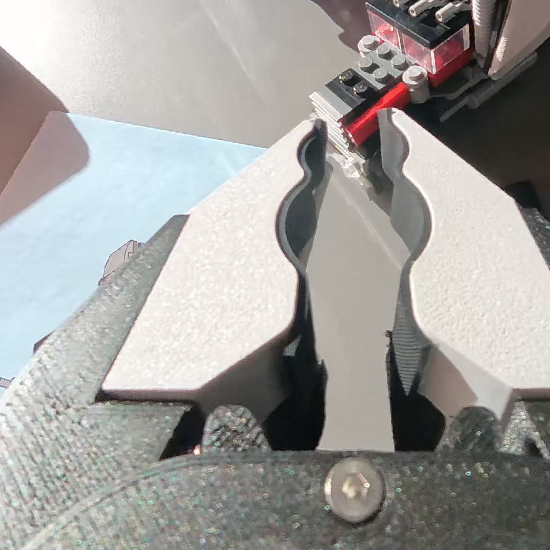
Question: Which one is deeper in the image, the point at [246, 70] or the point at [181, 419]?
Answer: the point at [246, 70]

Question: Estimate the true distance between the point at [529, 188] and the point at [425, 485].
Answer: 5.3 inches

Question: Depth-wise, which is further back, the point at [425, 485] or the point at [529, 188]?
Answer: the point at [529, 188]

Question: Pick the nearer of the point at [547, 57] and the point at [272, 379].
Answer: the point at [272, 379]

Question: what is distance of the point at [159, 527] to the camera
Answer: 2.2 inches

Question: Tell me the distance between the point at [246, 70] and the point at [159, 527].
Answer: 7.1 inches

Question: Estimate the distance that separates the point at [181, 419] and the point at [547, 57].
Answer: 7.3 inches

